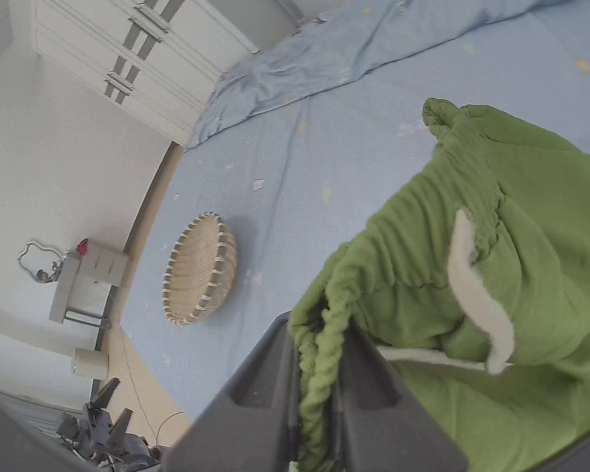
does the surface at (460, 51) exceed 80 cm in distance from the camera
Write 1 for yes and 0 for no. 0
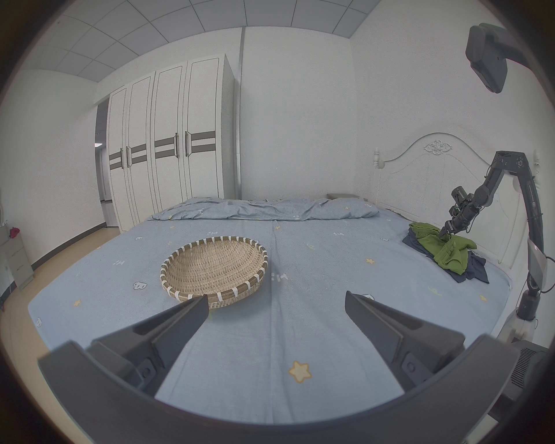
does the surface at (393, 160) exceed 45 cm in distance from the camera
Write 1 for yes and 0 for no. 1
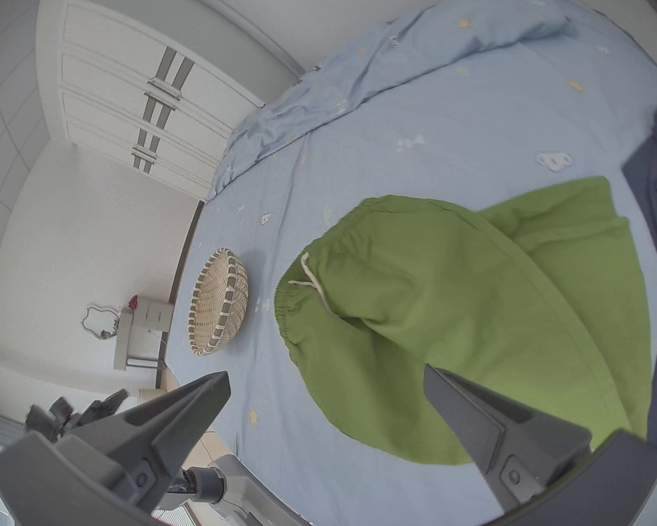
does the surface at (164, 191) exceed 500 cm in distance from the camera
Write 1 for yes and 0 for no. 0
